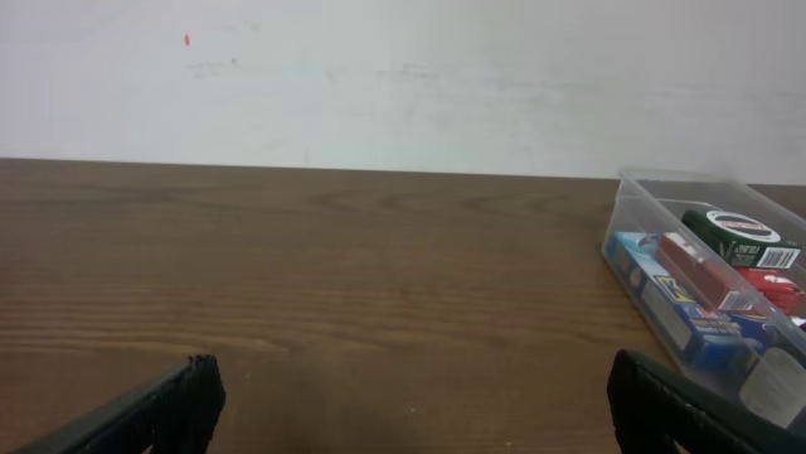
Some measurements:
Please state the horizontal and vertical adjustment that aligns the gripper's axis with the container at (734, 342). Shift 250 millimeters to the right and 140 millimeters down.
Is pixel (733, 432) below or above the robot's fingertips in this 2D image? Pixel (733, 432) appears below the robot's fingertips in the 2D image.
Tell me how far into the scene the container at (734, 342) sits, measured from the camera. That's 306 millimeters.
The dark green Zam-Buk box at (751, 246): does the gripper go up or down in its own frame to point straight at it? The gripper should go down.
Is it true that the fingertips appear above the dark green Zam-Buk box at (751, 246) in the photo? No.
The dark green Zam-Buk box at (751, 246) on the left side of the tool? no
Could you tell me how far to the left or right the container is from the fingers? Maybe 250 millimeters to the right.
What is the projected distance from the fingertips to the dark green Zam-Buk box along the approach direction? It's 222 millimeters.
